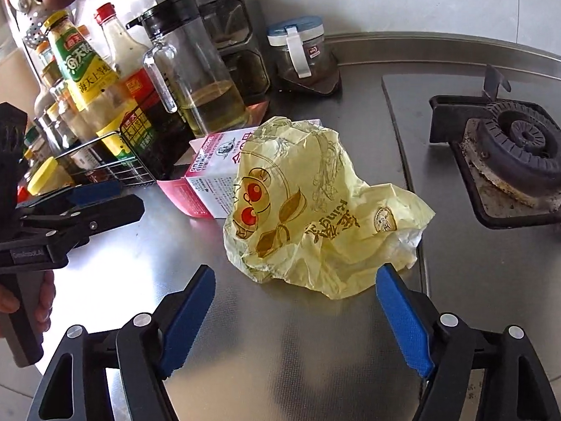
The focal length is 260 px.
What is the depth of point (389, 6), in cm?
31.8
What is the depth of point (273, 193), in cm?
16.1
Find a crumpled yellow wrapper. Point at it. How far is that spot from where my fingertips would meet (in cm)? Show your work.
Where the fingertips would meet: pixel (295, 274), depth ~ 12.9 cm
Crumpled yellow wrapper: pixel (315, 221), depth ~ 16.6 cm
Ahead = object depth - fingertip depth = 16.6 - 12.9 = 3.7 cm
Right of the fingertips ~ 1.3 cm
Down from the fingertips ~ -2.5 cm
Distance = sqrt(ahead**2 + right**2 + down**2) = sqrt(3.7**2 + 1.3**2 + (-2.5)**2) = 4.7 cm
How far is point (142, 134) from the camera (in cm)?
27.1
